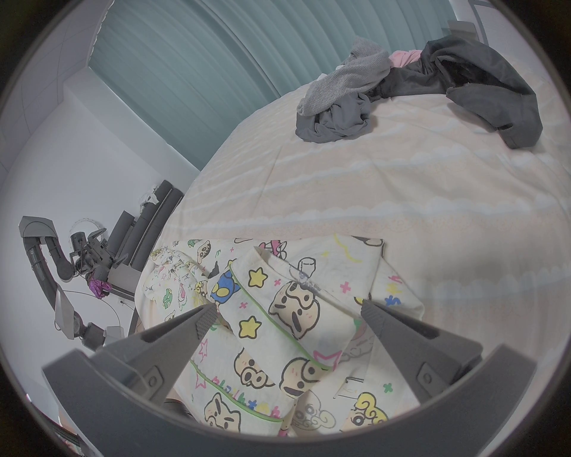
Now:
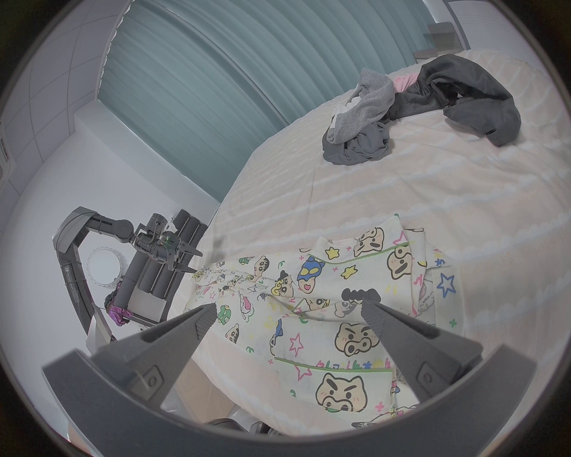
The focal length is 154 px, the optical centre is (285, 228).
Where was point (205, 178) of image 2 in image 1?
[191, 148]
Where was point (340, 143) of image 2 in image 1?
[310, 115]
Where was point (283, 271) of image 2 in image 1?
[216, 262]
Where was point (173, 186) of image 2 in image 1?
[157, 156]
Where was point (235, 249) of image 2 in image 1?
[192, 228]
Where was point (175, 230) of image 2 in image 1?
[156, 202]
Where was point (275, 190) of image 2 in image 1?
[241, 166]
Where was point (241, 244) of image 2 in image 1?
[197, 223]
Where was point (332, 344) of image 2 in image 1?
[229, 365]
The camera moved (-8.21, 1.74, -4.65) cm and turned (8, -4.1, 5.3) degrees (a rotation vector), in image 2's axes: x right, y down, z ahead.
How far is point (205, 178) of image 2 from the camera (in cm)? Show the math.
Same point in image 1: (191, 148)
Lens distortion: too large to triangulate
Depth ≈ 203.5 cm
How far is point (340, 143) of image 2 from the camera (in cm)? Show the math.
Same point in image 1: (310, 115)
Lens distortion: too large to triangulate
Depth ≈ 32.9 cm
